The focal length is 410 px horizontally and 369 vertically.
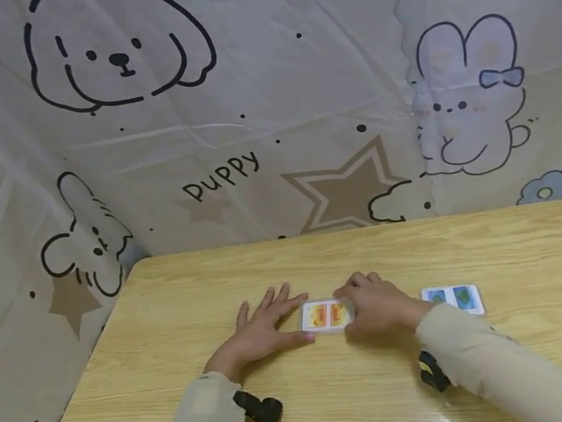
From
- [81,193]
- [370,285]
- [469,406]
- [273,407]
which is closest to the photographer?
[469,406]

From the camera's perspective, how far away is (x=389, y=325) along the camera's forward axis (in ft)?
1.57

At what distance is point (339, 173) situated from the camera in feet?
2.04

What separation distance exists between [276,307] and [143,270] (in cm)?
30.3

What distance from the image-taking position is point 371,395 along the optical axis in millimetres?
484

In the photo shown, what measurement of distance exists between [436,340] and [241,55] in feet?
1.39

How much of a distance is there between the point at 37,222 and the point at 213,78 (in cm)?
34.3

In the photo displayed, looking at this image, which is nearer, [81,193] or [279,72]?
[279,72]

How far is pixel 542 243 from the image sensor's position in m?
0.57

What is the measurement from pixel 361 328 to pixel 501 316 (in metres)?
0.19

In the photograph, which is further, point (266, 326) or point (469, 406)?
point (266, 326)

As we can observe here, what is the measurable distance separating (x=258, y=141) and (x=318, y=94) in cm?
11.5

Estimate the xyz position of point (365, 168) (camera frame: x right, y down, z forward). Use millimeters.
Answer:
(130, -72, 615)

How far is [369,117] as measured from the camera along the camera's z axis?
0.55 metres

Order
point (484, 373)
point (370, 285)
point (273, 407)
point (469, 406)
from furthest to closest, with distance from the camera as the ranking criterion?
point (370, 285) → point (273, 407) → point (469, 406) → point (484, 373)

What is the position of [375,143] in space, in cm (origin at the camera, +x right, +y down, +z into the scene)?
(13.8, -10.9, 58.2)

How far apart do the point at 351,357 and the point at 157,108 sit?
447 mm

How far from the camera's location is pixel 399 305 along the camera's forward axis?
18.38 inches

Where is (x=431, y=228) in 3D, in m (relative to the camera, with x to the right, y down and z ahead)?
(0.249, 0.032, 0.655)

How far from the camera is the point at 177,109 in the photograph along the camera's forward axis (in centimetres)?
56.4

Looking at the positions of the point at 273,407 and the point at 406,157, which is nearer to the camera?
the point at 273,407

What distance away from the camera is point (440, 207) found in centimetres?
66.1

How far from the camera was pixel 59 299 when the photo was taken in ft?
2.06
